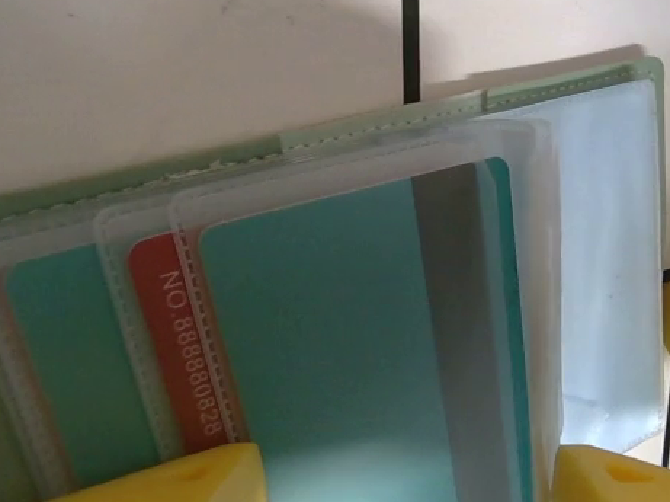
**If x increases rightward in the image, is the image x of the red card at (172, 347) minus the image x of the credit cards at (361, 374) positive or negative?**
negative

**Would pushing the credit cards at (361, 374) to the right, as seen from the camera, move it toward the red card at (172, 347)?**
no

